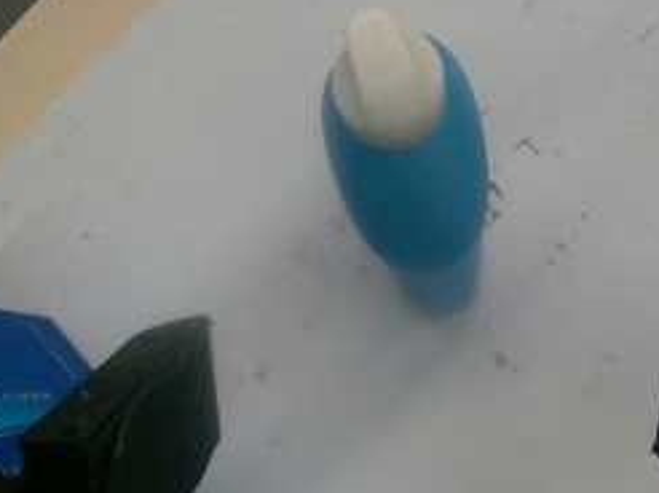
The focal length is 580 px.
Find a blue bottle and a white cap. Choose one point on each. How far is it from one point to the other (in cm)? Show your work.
Blue bottle: at (403, 135), depth ≈ 16.9 cm
White cap: at (387, 73), depth ≈ 16.1 cm
Gap across the image ≈ 1.6 cm
Depth gap = 16.9 − 16.1 = 0.8 cm
Total distance = √(gap across the image² + depth gap²) = √(1.6² + 0.8²) = 1.8 cm
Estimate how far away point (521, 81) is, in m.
0.356
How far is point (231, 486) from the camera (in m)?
0.353
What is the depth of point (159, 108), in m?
0.392
